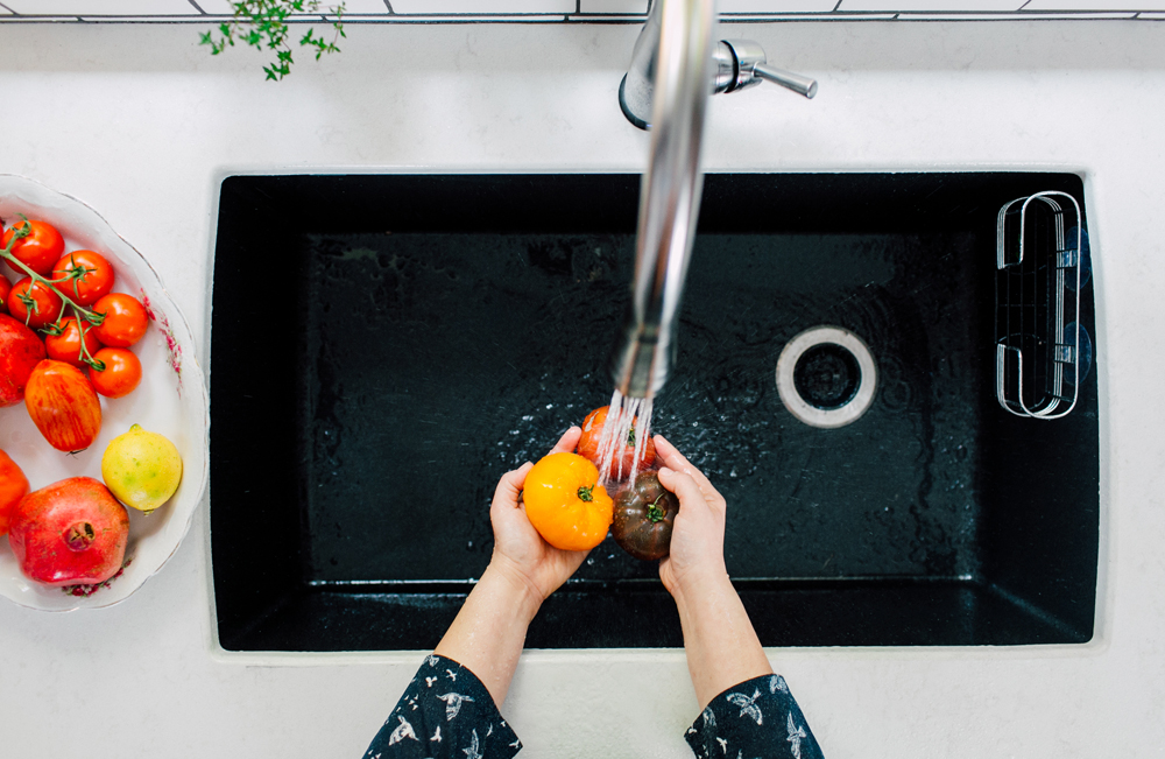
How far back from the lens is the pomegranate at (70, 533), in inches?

Approximately 23.1 in.

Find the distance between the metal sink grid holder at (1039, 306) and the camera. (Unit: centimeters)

70.5 cm from the camera.

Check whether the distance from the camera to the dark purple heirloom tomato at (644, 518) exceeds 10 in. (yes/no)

yes

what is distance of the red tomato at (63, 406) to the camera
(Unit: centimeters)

Estimated at 59.5 cm.

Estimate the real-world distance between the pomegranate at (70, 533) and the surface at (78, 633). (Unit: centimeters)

I'd say 10.5 cm.

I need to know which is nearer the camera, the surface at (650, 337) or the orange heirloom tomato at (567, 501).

The surface at (650, 337) sits closer.

